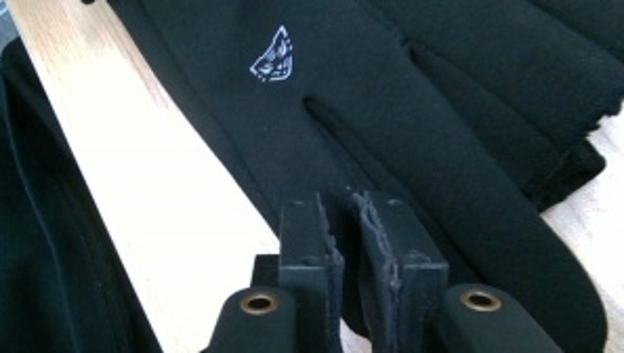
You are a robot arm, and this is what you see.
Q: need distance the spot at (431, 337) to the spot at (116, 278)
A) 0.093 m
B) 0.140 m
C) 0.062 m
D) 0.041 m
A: B) 0.140 m
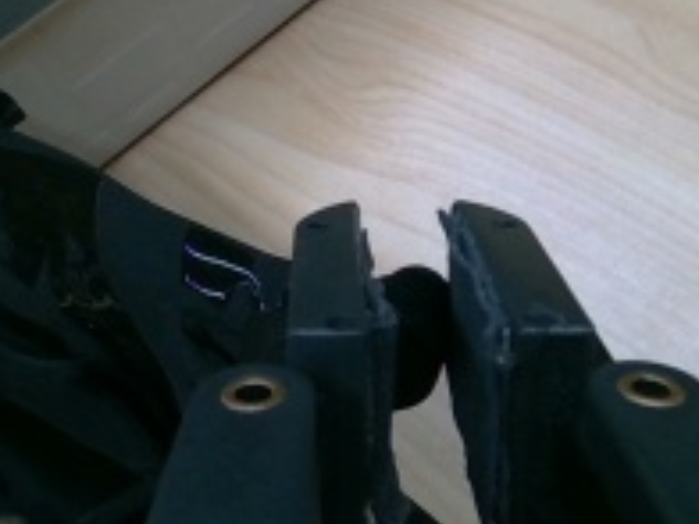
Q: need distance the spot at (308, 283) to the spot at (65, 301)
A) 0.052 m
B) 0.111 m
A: B) 0.111 m
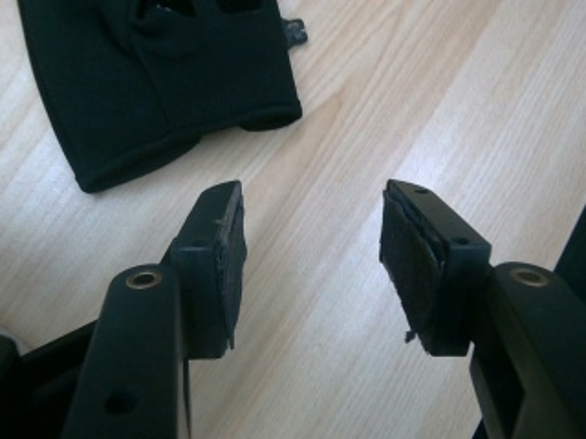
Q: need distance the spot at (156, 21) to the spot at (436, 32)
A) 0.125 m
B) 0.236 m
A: A) 0.125 m
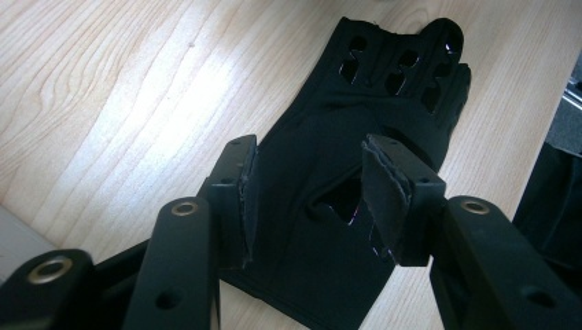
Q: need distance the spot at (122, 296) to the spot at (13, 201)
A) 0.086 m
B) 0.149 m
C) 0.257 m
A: B) 0.149 m
